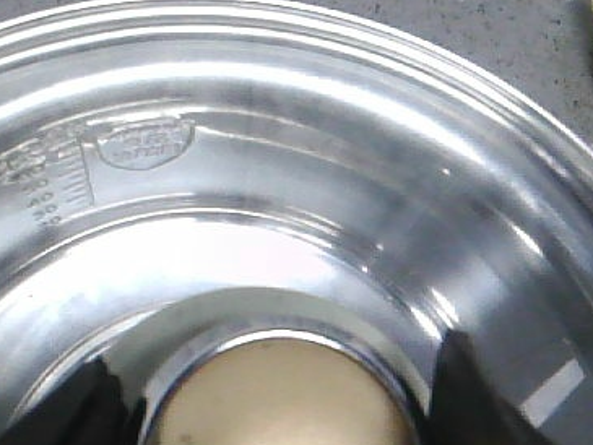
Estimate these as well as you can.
Prompt: Would you say the spot at pixel (x=179, y=424) or the spot at pixel (x=203, y=257) is farther from the camera? Reply in plain English.
Response: Looking at the spot at pixel (x=179, y=424) and the spot at pixel (x=203, y=257), the one further back is the spot at pixel (x=203, y=257).

Prompt: Camera distance of the spot at pixel (x=314, y=280)? Reply in plain English.
Response: Relative to the camera, the spot at pixel (x=314, y=280) sits at a depth of 25.5 centimeters.

Prompt: What's nearer the camera in this picture, the spot at pixel (x=312, y=348) or the spot at pixel (x=65, y=288)? Reply in plain English.
Response: Between the spot at pixel (x=312, y=348) and the spot at pixel (x=65, y=288), the lens is nearest to the spot at pixel (x=312, y=348).

Prompt: depth check: the spot at pixel (x=182, y=15) beyond the spot at pixel (x=415, y=406)?
Response: yes

